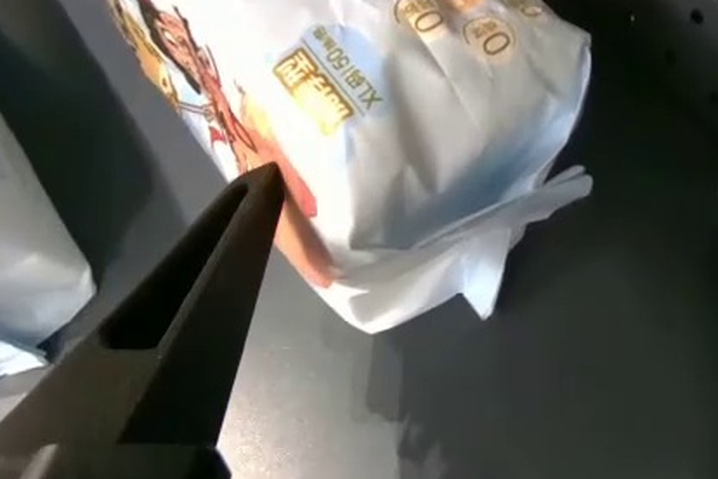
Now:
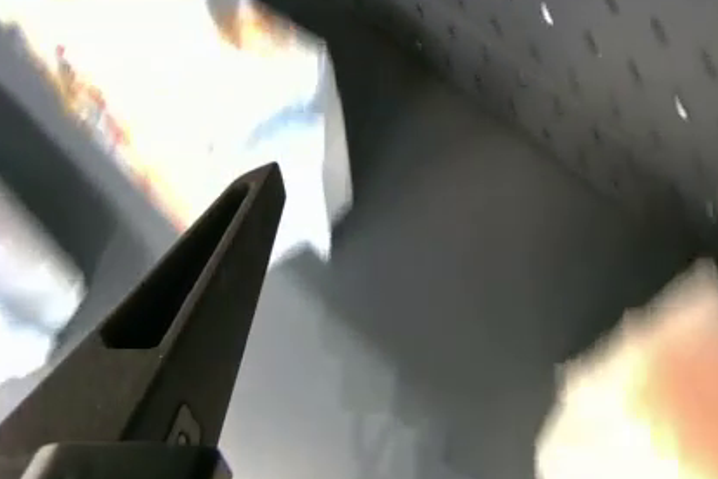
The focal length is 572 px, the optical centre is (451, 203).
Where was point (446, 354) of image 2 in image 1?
[591, 477]
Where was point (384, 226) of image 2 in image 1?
[522, 257]
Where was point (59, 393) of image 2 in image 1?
on the gripper
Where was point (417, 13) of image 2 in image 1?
out of view
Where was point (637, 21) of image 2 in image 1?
out of view
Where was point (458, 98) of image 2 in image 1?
[649, 77]
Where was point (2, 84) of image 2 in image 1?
out of view
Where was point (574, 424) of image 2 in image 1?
out of view
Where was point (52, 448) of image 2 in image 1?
on the gripper
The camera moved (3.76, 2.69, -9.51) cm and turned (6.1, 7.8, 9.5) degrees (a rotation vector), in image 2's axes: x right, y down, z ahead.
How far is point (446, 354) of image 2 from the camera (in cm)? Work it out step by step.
Same point in image 1: (591, 477)
Lens distortion: small
Corrected for the turn = (591, 477) rotated by (-6.1, -7.8, -9.5) degrees = (566, 524)
Parallax in y = 524 − 354 = 170 px
Pixels from centre = 524 − 203 = 321 px
Depth = (focal length × move down − pixels from centre × move ahead) ÷ parallax = (572 × 2.69 − 321 × (-9.51)) ÷ 170 = (1538.68 − (-3052.71)) ÷ 170 = 4591.39 ÷ 170 = 27.0 cm
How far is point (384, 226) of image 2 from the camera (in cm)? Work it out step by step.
Same point in image 1: (522, 257)
Lens distortion: small
Corrected for the turn = (522, 257) rotated by (-6.1, -7.8, -9.5) degrees = (458, 312)
Parallax in y = 312 − 226 = 86 px
Pixels from centre = 312 − 203 = 109 px
Depth = (focal length × move down − pixels from centre × move ahead) ÷ parallax = (572 × 2.69 − 109 × (-9.51)) ÷ 86 = (1538.68 − (-1036.59)) ÷ 86 = 2575.27 ÷ 86 = 29.9 cm
